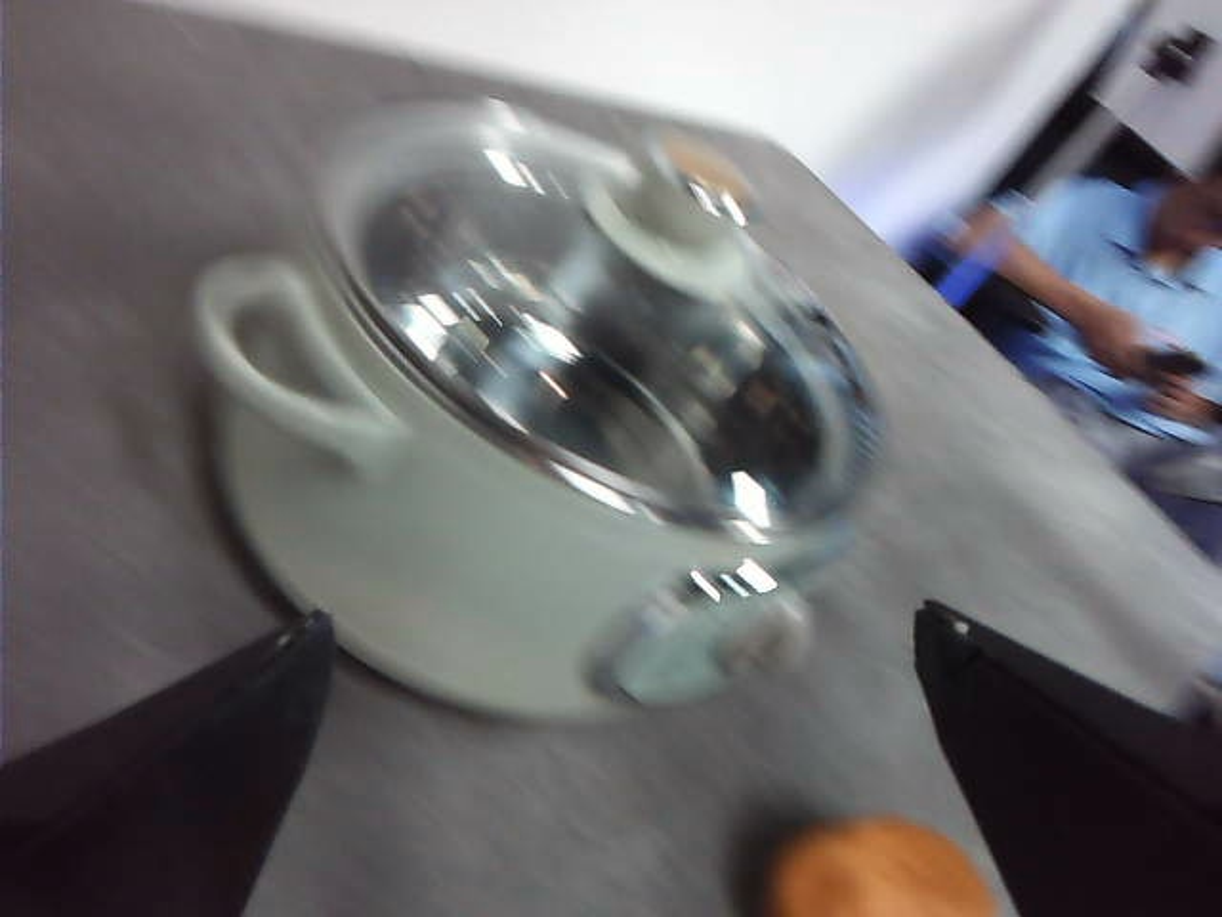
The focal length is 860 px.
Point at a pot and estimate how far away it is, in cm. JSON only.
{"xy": [480, 514], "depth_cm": 25.2}
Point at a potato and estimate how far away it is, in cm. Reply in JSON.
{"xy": [879, 872], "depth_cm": 31.9}
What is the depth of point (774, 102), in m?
1.05
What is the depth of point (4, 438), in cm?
32.6
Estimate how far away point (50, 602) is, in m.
0.29
